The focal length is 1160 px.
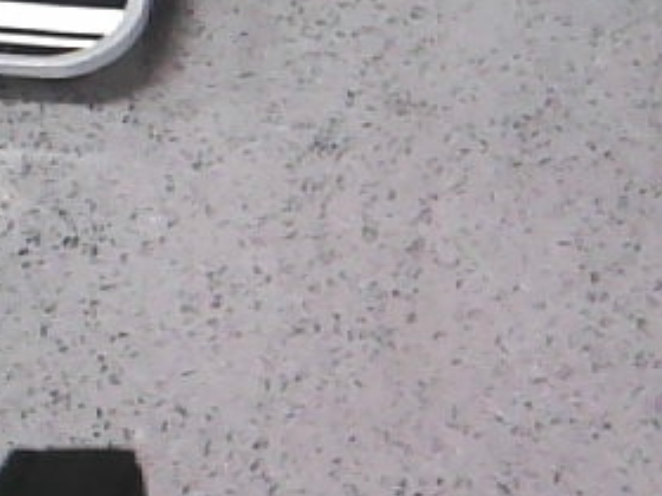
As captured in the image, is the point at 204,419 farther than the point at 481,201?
No

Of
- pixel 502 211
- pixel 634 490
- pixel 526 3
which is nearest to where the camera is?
pixel 634 490

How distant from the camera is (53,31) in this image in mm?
280

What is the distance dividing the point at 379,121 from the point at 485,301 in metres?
0.06

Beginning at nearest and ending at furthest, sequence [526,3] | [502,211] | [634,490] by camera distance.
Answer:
[634,490], [502,211], [526,3]

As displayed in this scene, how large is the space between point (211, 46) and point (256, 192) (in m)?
0.05

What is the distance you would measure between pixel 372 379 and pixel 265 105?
0.08 m

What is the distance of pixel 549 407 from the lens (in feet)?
0.83

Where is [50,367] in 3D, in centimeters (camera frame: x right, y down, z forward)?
(-6.1, 2.6, 26.1)

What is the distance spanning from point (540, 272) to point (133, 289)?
0.09 meters

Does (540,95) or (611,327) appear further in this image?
(540,95)

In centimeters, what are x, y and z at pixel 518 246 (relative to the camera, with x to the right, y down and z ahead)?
(4.4, 0.0, 27.0)

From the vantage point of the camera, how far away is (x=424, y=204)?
27.7 cm

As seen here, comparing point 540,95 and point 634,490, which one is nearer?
point 634,490

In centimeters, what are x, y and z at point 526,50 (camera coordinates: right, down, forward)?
(5.0, -5.1, 29.7)

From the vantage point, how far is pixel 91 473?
10.2cm

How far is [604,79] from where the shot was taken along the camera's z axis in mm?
292

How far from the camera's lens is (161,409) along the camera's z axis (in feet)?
0.84

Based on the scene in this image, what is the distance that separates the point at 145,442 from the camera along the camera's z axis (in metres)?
0.25

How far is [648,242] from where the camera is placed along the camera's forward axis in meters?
0.27

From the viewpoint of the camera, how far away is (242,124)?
290 millimetres

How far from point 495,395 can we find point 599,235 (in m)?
0.05

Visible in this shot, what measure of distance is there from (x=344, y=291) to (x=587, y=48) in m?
0.09
